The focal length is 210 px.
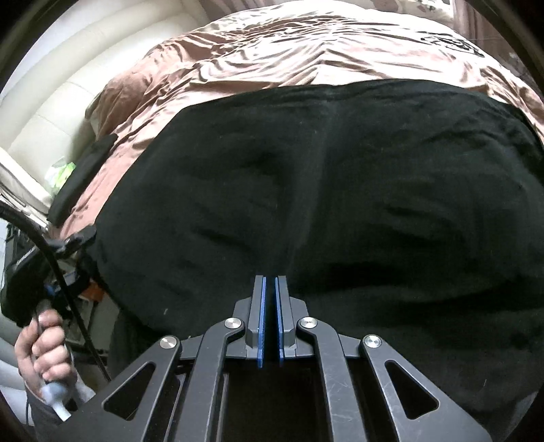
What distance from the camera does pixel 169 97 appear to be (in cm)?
44.5

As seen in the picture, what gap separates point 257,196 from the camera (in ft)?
0.595

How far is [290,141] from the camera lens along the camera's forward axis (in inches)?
7.53

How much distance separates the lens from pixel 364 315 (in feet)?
0.389

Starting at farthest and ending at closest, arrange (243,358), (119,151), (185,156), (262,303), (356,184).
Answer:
1. (119,151)
2. (185,156)
3. (356,184)
4. (262,303)
5. (243,358)

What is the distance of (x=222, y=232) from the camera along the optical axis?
17.5cm

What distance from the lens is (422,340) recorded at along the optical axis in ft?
0.316

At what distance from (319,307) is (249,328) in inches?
2.72

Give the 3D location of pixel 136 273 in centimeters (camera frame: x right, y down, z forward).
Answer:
(-12.2, 4.1, 16.9)

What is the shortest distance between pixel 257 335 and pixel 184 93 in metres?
0.528

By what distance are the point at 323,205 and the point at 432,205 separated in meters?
0.086

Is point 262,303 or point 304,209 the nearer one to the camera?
point 262,303

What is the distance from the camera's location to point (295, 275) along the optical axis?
142mm

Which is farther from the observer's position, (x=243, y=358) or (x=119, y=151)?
(x=119, y=151)

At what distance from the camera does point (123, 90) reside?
47.6 cm

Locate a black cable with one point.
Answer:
[62, 282]

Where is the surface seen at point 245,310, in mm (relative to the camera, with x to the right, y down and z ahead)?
(-11, 39, 97)

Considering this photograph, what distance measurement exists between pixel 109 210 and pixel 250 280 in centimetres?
20.0
